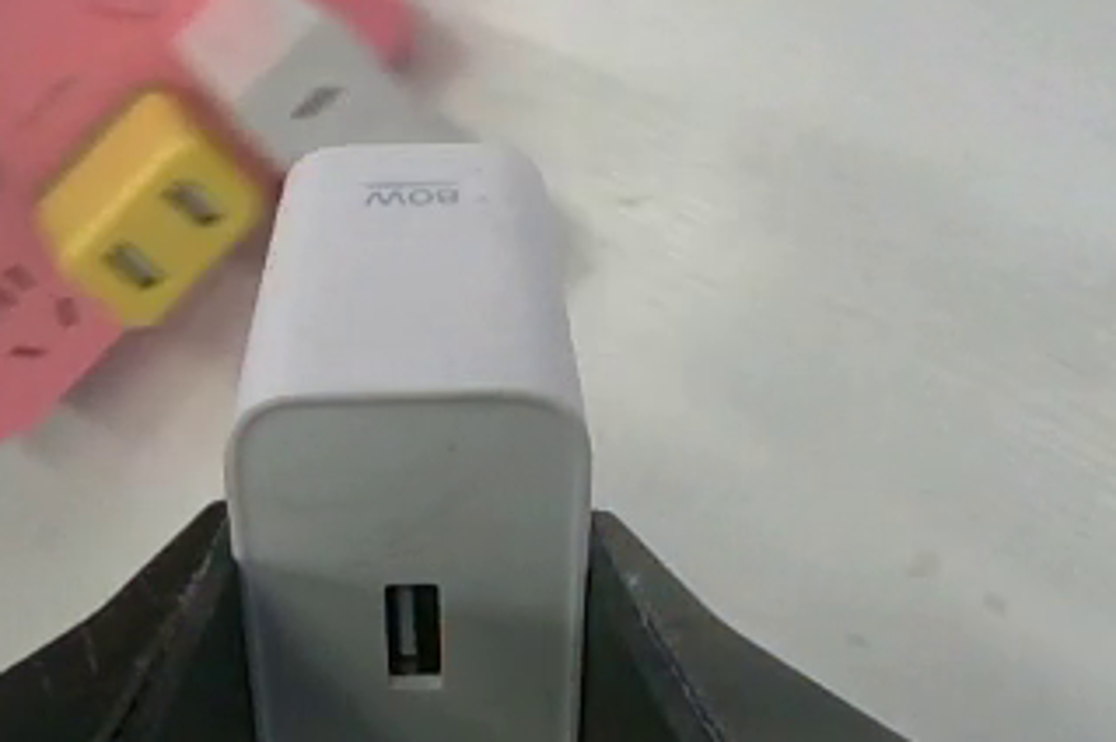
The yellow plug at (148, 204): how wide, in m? 0.041 meters
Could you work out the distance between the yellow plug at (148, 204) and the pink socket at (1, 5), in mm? I get 55 millimeters.
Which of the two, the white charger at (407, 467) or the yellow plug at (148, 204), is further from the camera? That's the yellow plug.
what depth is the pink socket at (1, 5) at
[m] That's 0.291 meters.
